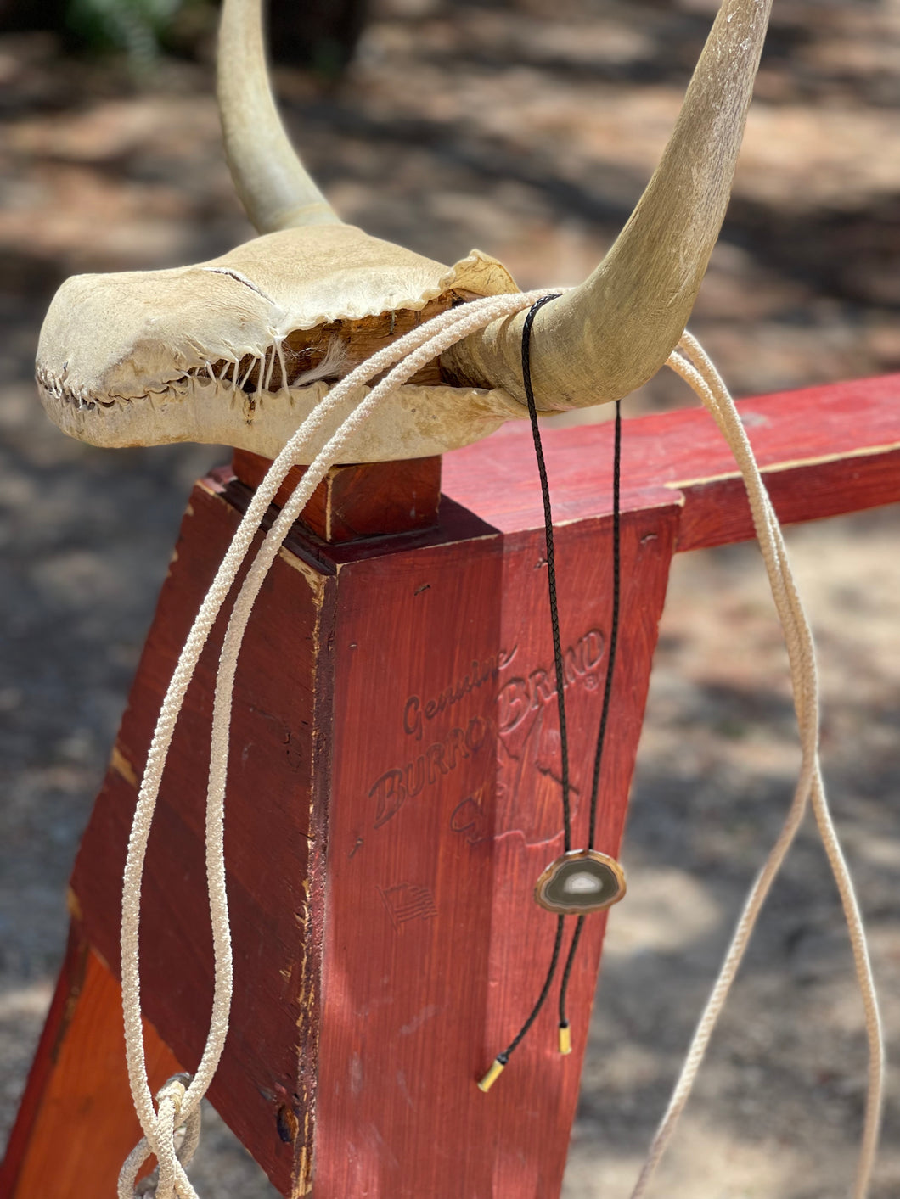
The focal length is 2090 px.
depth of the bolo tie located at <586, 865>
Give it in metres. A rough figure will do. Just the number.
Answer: 1.27
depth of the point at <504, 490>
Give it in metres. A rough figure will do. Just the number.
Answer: 1.33
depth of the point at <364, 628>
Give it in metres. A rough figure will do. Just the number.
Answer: 1.20
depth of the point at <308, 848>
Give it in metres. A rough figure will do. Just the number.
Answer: 1.22
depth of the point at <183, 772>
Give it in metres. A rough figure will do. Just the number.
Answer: 1.34
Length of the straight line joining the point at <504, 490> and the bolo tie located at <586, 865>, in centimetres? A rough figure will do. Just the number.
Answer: 24
